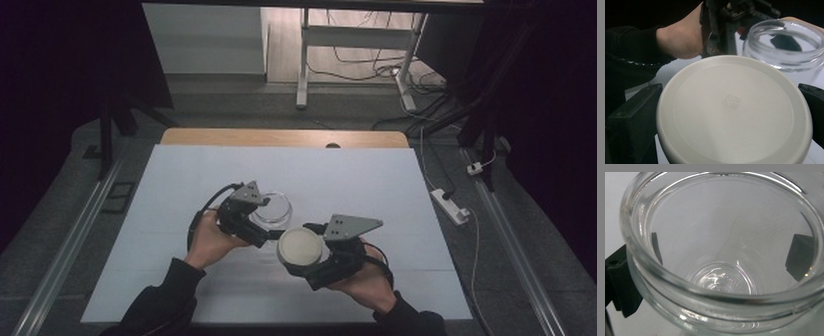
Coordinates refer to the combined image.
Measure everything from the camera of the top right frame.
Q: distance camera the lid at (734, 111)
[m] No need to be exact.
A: Roughly 0.08 metres from the viewpoint.
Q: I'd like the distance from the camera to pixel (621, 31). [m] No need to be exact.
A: Its depth is about 0.24 metres.
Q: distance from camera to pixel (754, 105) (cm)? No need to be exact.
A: Around 8 centimetres.
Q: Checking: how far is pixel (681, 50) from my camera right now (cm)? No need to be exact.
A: Around 23 centimetres.
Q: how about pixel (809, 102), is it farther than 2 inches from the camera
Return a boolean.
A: true
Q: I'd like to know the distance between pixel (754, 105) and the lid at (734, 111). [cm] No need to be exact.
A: approx 1 centimetre
